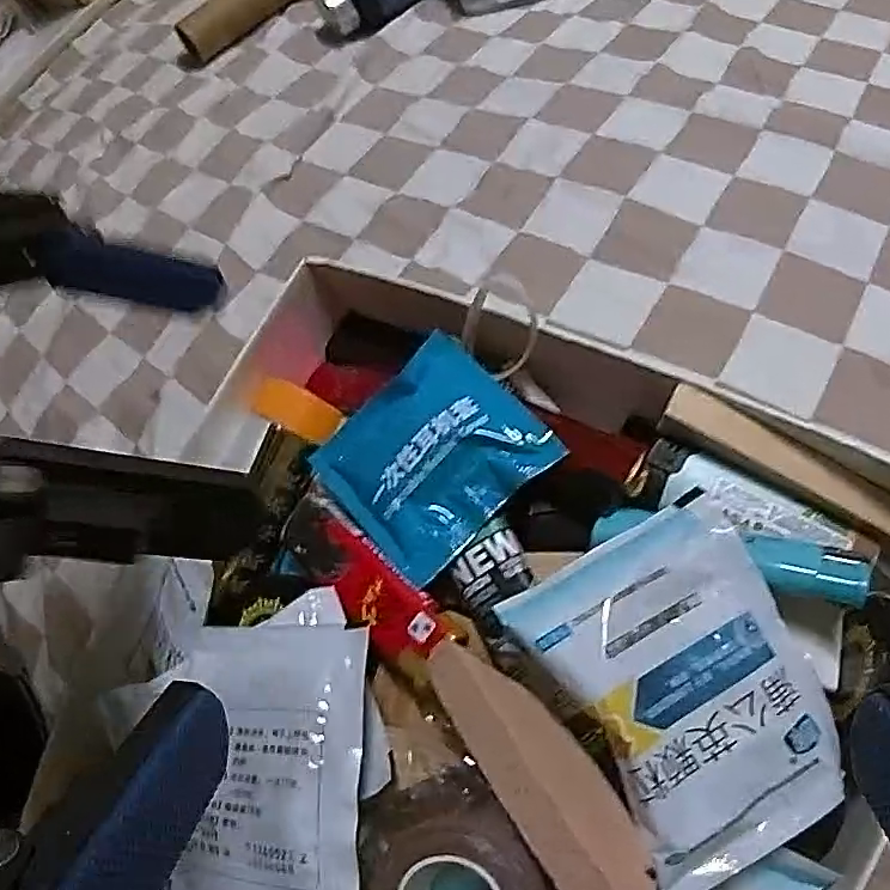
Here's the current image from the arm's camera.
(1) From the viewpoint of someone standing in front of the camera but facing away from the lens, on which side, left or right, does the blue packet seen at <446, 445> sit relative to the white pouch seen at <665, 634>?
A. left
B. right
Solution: A. left
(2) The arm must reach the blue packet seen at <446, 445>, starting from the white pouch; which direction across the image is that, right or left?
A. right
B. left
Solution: B. left
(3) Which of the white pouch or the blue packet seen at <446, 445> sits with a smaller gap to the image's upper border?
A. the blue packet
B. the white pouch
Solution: A. the blue packet
